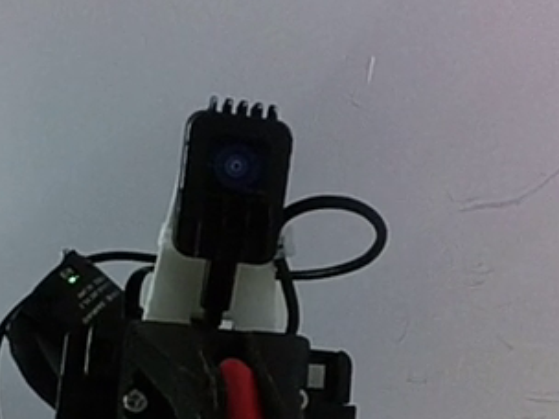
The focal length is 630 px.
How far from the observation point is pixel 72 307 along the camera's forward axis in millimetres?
269

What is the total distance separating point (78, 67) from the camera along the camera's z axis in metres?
0.61

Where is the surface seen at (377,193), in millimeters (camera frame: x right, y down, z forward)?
(92, -15, 591)

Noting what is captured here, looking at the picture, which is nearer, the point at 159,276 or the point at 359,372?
the point at 159,276

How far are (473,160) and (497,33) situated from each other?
0.418ft

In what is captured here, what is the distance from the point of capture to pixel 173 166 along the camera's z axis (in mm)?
602

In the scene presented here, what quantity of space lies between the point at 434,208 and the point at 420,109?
9.4 cm

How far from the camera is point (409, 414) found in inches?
23.19

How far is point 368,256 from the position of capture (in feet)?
1.92

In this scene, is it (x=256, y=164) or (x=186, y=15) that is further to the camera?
(x=186, y=15)

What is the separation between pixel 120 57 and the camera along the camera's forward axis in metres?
0.61

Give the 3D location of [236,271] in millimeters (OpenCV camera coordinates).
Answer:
(-15, 21, 213)

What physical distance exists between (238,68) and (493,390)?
39.6 cm

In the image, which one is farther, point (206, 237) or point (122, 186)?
point (122, 186)

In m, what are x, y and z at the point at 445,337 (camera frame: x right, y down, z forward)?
(0.161, 0.118, 0.586)

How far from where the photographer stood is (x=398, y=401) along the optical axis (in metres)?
0.59

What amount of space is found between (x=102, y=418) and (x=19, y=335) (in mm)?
97

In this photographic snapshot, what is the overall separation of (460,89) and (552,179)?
122mm

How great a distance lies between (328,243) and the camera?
596mm

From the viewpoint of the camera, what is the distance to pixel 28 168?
2.013 feet

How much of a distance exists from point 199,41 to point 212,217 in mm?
431
